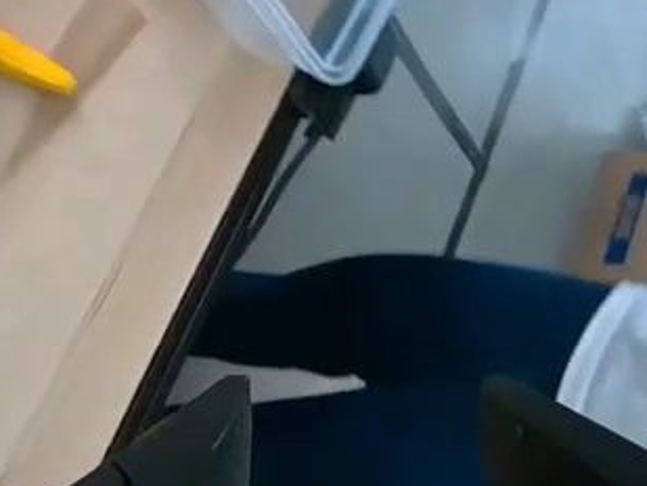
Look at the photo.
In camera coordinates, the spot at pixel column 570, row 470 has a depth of 76 mm.
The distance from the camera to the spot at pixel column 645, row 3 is 3528 mm.
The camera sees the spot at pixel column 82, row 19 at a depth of 339 mm.
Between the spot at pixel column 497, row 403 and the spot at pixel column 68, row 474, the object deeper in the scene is the spot at pixel column 68, row 474.
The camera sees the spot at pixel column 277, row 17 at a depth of 342 mm.
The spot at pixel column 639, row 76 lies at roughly 3562 mm from the camera.
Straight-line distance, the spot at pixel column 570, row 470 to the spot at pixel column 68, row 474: 332 mm.
